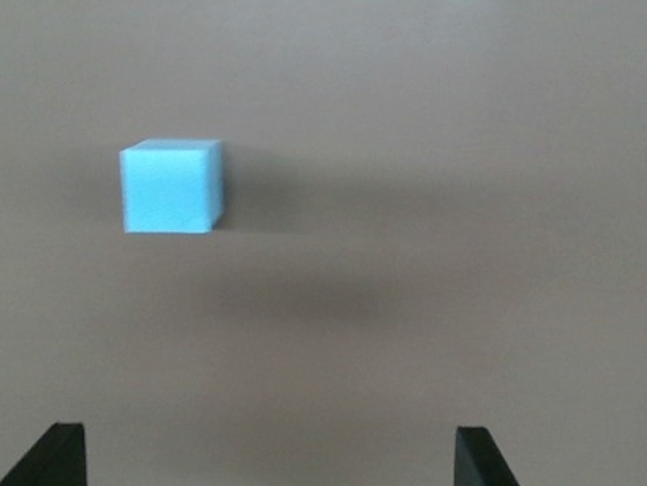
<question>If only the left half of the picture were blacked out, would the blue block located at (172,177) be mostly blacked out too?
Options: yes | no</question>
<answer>yes</answer>
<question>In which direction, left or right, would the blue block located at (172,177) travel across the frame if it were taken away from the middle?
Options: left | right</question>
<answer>left</answer>
